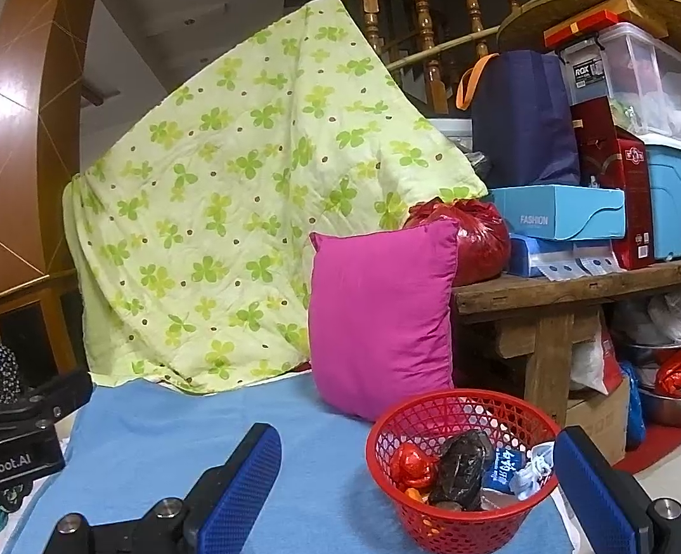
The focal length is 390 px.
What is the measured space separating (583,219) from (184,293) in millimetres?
1227

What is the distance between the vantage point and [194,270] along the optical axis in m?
1.323

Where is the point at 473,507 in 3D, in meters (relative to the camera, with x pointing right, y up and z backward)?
(0.139, -0.253, -0.356)

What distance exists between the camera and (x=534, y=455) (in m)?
0.363

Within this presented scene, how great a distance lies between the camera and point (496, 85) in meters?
0.802

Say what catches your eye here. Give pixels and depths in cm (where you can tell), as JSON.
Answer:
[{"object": "pink cushion", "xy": [382, 315], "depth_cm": 65.9}, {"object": "green clover-print quilt", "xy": [230, 214], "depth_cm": 135.4}, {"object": "wooden bench", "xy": [617, 283], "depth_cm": 69.7}, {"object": "red mesh basket", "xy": [458, 531]}, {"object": "blue cloth", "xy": [293, 506], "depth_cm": 52.4}]

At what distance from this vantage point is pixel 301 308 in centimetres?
131.2

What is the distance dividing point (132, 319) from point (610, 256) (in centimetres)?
140.6

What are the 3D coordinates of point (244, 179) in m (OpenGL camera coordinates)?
(-0.355, 0.352, -1.358)

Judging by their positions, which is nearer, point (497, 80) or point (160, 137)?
point (497, 80)

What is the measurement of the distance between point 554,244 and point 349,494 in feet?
2.070

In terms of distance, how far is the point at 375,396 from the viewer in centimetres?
67.4

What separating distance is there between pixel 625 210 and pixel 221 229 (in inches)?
48.94

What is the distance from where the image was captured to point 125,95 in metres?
3.513

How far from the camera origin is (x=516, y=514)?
0.298m

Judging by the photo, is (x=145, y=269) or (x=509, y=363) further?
(x=145, y=269)

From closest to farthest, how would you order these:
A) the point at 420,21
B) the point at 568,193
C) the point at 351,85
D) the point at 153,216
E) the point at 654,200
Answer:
the point at 568,193, the point at 654,200, the point at 351,85, the point at 153,216, the point at 420,21

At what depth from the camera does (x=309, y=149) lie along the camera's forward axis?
1.135 m
